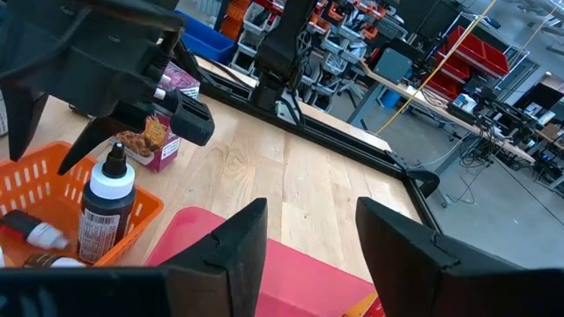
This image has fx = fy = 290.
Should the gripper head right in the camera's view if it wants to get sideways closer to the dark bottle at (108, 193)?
no
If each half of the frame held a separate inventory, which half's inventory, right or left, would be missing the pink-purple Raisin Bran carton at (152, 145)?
right
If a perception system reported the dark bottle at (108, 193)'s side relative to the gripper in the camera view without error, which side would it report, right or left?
left
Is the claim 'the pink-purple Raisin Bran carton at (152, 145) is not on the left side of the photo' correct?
no
